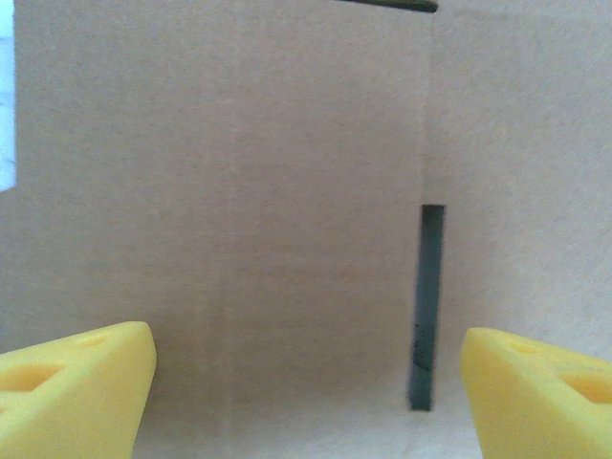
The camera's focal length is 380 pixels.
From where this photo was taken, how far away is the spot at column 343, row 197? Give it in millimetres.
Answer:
115
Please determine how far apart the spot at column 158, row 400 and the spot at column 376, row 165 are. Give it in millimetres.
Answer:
93
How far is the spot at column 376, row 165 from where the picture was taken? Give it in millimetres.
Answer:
117
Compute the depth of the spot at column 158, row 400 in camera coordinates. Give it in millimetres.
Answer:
104
